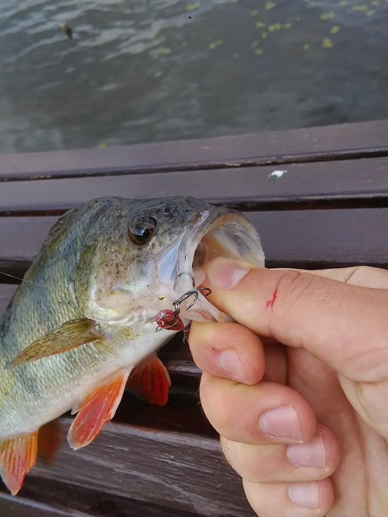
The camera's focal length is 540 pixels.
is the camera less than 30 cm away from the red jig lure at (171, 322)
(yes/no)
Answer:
Yes.
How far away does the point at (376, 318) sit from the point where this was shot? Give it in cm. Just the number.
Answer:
15.4
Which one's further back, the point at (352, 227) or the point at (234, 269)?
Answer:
point at (352, 227)
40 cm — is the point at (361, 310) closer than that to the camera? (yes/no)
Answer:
Yes.
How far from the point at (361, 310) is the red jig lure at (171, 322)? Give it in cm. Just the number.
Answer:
6.4
